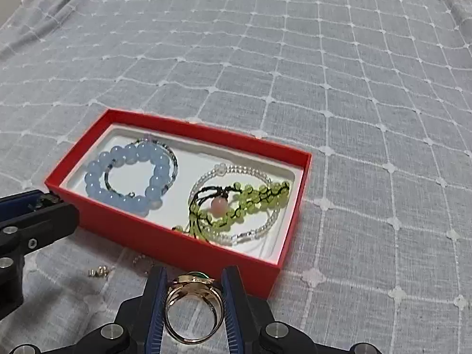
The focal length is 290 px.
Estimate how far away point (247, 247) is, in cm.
18.4
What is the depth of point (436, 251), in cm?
19.0
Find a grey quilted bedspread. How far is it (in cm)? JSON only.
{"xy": [439, 242], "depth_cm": 19.5}
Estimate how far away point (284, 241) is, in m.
0.163
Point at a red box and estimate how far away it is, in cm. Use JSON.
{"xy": [163, 244], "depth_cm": 18.9}
